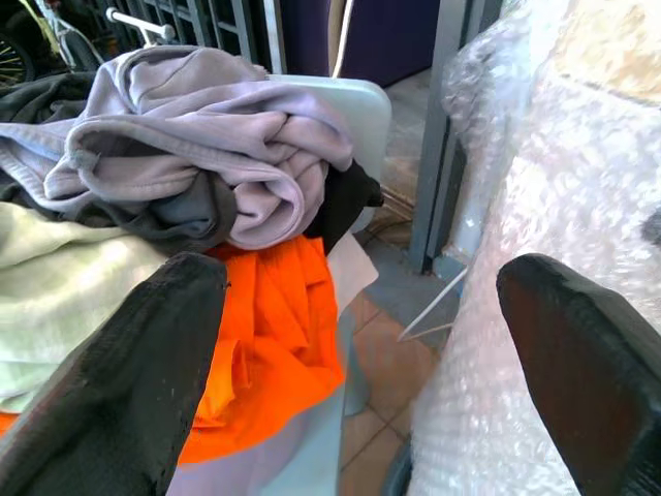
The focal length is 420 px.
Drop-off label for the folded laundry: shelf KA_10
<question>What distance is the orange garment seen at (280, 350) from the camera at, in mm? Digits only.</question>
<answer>255</answer>
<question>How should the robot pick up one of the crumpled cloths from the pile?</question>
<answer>Pinch a loose fold and lift slowly so the other cloths don't get dragged along.</answer>
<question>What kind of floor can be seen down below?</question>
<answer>Brownish tiles</answer>
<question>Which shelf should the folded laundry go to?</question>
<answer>Shelf KA_10</answer>
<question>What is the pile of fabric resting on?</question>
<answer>A pale plastic chair or similar seat</answer>
